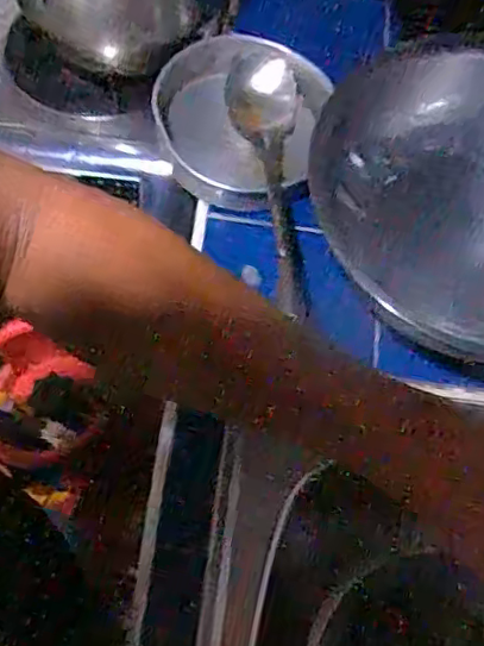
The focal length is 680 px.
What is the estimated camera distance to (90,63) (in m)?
0.791

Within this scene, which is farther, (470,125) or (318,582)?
(470,125)

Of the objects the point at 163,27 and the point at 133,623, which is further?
the point at 163,27

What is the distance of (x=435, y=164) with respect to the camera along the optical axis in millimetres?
821

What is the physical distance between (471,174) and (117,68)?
1.407ft

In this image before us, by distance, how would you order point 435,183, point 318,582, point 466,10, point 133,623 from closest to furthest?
point 133,623
point 318,582
point 466,10
point 435,183

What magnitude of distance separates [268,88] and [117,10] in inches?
7.32

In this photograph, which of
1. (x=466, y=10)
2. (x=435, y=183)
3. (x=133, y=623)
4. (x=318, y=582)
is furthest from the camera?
(x=435, y=183)

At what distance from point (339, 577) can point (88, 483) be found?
0.312 metres

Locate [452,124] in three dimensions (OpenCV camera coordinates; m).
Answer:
(0.235, -0.220, 0.783)

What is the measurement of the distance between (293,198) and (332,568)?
39.1 centimetres

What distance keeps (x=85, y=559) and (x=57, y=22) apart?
0.576 metres

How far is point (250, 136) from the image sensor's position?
0.816m

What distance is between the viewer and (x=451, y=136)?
0.794 meters

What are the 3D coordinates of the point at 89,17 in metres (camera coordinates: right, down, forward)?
(-0.163, -0.325, 0.744)

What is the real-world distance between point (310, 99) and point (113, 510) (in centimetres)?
54.3

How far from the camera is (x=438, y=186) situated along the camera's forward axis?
83.4 centimetres

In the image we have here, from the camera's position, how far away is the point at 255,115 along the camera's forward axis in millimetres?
810

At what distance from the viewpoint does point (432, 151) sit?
813 mm

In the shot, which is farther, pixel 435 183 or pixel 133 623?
pixel 435 183

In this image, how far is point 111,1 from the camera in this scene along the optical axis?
731 mm

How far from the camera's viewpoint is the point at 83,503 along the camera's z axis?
1.532 feet

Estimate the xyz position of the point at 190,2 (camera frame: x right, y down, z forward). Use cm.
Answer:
(-5.8, -35.6, 78.6)
